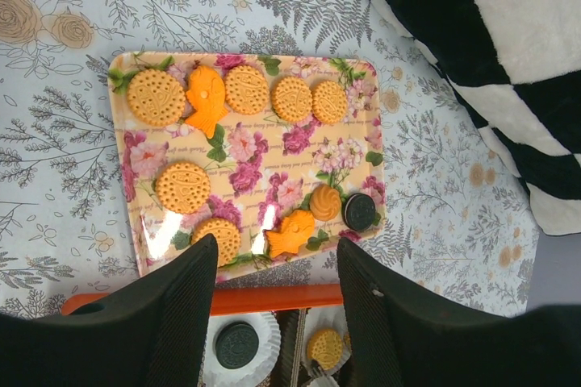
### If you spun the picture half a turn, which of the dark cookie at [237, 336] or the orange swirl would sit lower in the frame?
the orange swirl

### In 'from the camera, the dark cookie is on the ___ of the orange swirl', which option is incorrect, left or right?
right

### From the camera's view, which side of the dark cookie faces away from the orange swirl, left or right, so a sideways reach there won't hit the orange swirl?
left

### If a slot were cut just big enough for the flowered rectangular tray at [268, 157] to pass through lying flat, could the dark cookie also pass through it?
yes

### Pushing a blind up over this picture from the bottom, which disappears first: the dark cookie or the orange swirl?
the dark cookie

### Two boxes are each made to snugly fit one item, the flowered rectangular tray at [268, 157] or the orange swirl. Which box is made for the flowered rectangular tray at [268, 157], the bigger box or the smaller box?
the bigger box

